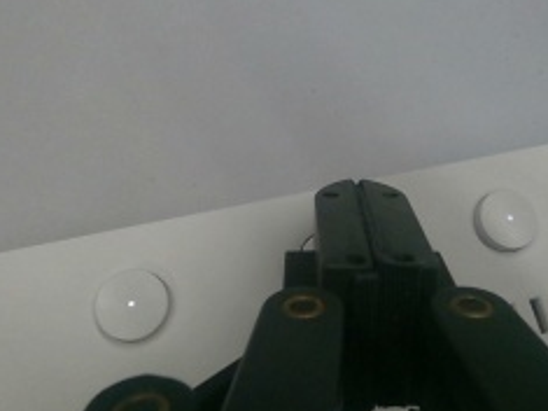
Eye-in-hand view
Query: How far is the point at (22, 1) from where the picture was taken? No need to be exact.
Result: ~16 centimetres
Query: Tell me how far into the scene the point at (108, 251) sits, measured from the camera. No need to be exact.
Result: ~11 centimetres
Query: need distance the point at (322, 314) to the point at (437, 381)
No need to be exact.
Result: ~2 centimetres
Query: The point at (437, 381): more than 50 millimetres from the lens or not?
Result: yes
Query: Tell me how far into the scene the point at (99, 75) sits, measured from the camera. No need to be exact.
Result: ~16 centimetres
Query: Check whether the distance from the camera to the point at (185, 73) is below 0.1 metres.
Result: no
